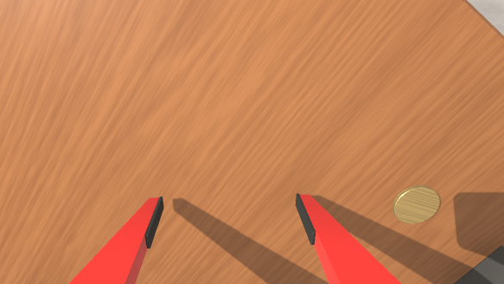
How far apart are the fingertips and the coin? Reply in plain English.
It's 8.8 centimetres.
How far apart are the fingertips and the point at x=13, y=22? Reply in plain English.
It's 11.2 centimetres.
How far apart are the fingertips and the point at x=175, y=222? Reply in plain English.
It's 3.3 centimetres.
